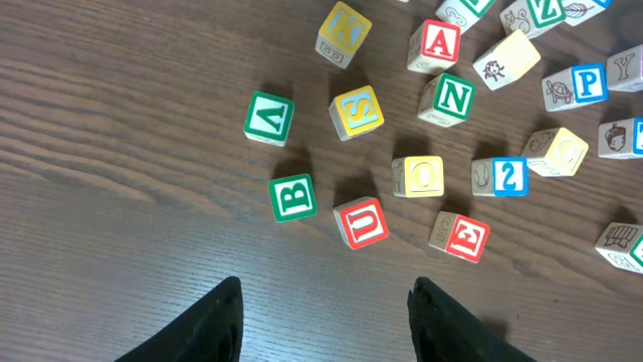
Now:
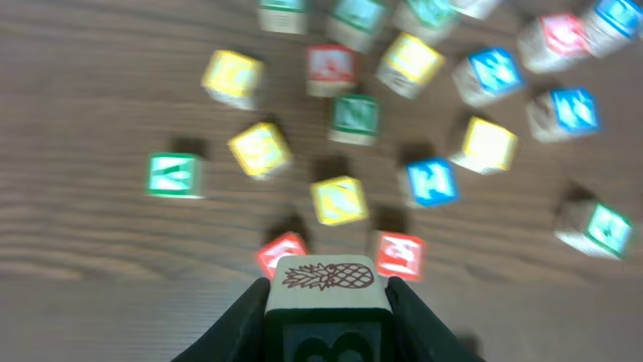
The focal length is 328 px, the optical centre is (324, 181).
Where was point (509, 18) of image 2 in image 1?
[604, 36]
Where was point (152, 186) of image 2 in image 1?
[250, 125]
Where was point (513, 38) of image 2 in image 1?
[606, 57]
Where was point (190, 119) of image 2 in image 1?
[285, 64]
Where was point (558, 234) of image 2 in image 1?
[598, 248]
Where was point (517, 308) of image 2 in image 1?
[548, 305]
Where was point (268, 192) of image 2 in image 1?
[348, 154]
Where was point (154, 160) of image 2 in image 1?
[257, 99]
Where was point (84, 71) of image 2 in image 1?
out of view
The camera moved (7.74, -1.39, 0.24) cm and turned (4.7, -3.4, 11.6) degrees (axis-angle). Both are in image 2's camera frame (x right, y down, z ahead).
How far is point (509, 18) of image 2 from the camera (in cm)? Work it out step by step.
In image 1: (604, 36)
Lens distortion: small
With the camera's turn undone = (604, 36) rotated by (-4.7, 3.4, -11.6) degrees = (594, 6)
Parallax in x = 594 - 509 = 85 px
Pixels from centre = 594 - 324 = 270 px
Depth = (focal length * move right - pixels from centre * move ahead) / parallax = (328 * 7.74 - 270 * 0.24) / 85 = (2538.72 - 64.8) / 85 = 2473.92 / 85 = 29.1 cm
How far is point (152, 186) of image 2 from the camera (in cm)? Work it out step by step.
In image 1: (250, 125)
Lens distortion: small
With the camera's turn undone = (250, 125) rotated by (-4.7, 3.4, -11.6) degrees = (264, 166)
Parallax in x = 264 - 152 = 112 px
Pixels from centre = 264 - 324 = -60 px
Depth = (focal length * move right - pixels from centre * move ahead) / parallax = (328 * 7.74 - (-60) * 0.24) / 112 = (2538.72 - (-14.4)) / 112 = 2553.12 / 112 = 22.8 cm
